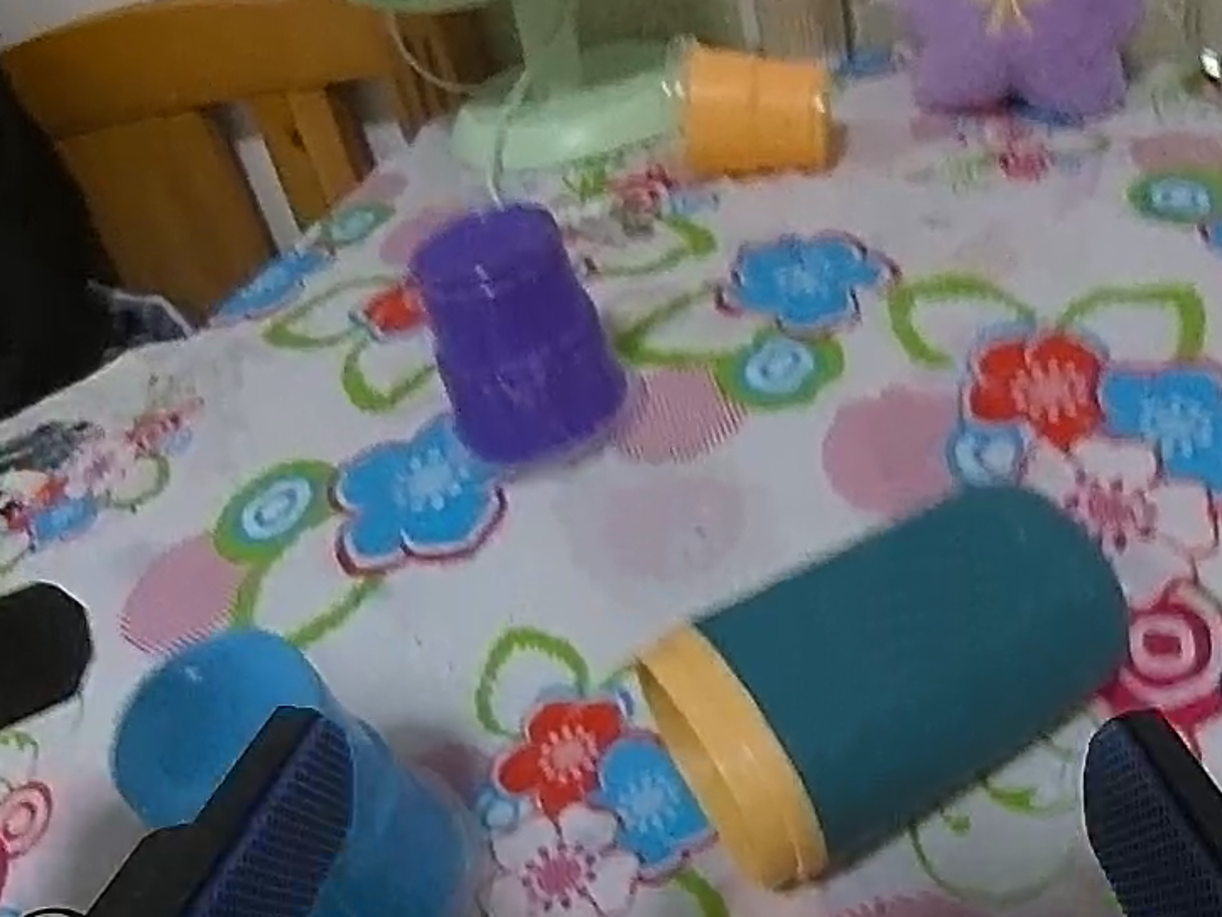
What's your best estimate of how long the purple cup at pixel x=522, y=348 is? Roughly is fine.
about 0.09 m
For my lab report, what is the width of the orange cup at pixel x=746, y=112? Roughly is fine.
about 0.08 m
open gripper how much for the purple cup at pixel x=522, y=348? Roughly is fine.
about 0.06 m
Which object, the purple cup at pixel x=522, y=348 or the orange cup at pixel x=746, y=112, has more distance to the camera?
the orange cup
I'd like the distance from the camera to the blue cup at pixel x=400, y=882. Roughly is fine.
about 0.22 m
